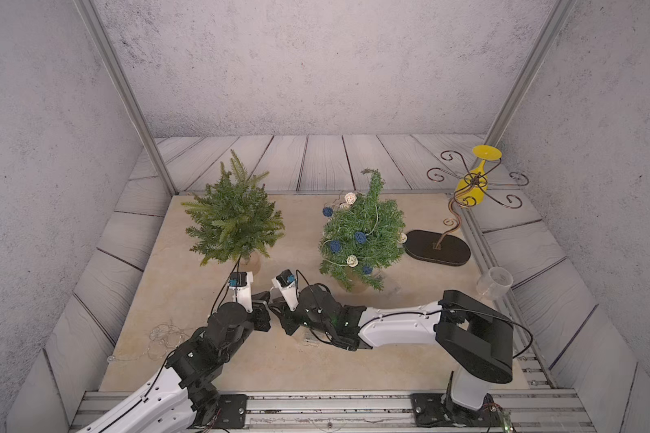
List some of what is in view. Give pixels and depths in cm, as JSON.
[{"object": "clear plastic wine glass", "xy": [499, 279], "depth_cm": 78.1}, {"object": "black scroll wire stand", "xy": [475, 185], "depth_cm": 82.3}, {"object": "yellow plastic goblet", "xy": [471, 189], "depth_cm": 83.9}, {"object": "aluminium front rail", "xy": [529, 413], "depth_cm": 77.3}]
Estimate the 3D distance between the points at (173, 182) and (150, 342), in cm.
62.7
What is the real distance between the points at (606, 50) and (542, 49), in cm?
18.0
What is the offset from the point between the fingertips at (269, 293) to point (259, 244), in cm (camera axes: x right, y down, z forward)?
-3.1, -12.4, 2.5
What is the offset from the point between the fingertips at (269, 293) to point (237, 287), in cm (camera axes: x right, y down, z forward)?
-5.9, -4.4, -11.8
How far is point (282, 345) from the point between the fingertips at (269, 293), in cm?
17.5
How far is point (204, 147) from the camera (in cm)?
111.6
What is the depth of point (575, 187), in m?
0.767
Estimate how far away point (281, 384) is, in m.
0.793
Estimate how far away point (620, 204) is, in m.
0.653
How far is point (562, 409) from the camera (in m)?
0.759
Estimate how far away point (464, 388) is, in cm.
58.1
